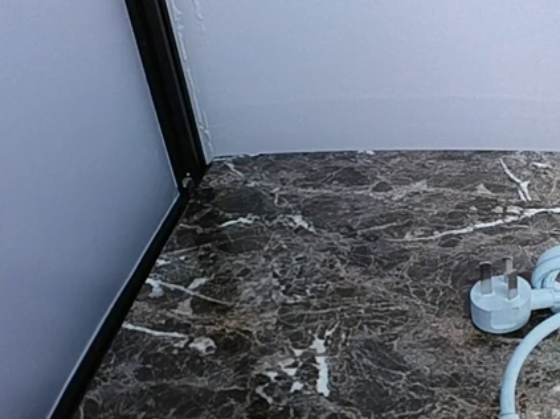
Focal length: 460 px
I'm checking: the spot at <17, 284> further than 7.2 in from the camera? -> Yes
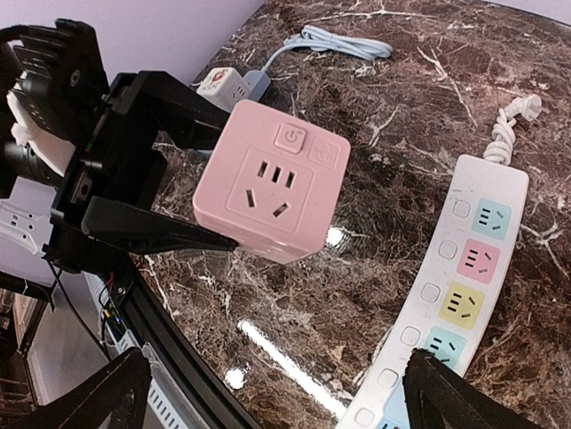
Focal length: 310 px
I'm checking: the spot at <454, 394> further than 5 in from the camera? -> No
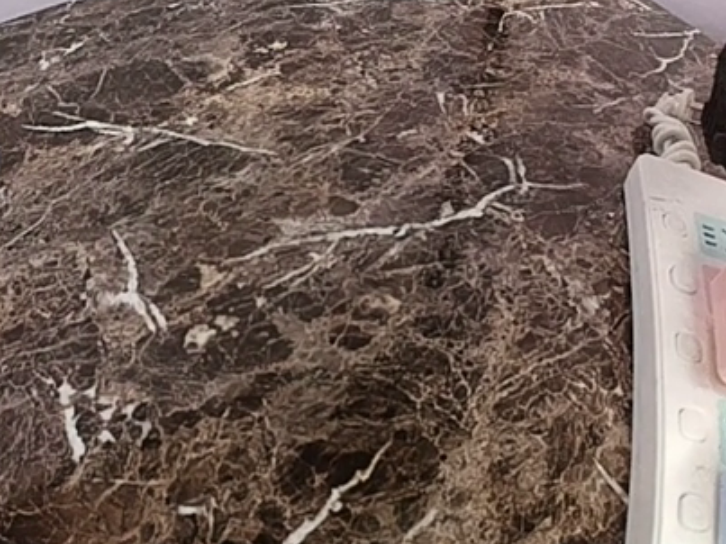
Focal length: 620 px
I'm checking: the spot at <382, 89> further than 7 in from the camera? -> Yes
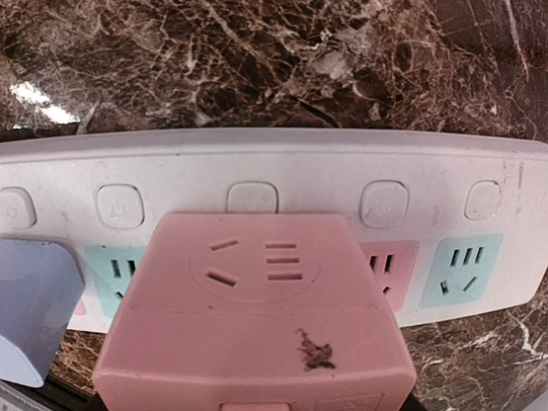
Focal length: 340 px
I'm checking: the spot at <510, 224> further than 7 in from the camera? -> No
